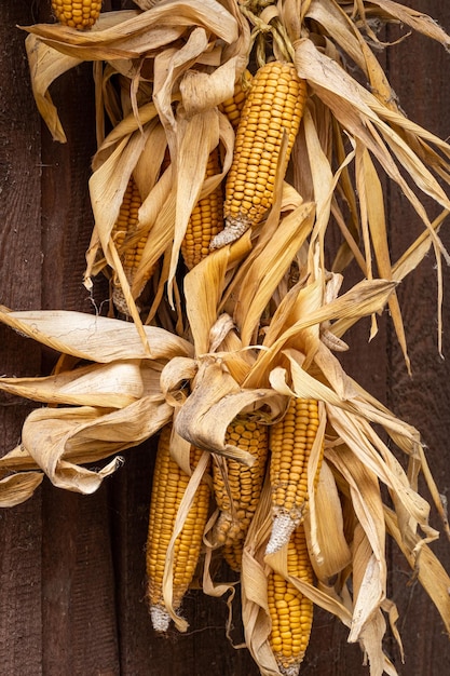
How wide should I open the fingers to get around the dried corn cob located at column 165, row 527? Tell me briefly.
Around 0.05 m across.
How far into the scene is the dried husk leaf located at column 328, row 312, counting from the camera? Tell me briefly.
Maybe 1.22 m.
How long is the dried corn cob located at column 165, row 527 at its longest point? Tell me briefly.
Around 0.17 m, longest side.
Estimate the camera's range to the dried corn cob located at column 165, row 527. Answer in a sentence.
It's roughly 1.27 m from the lens.
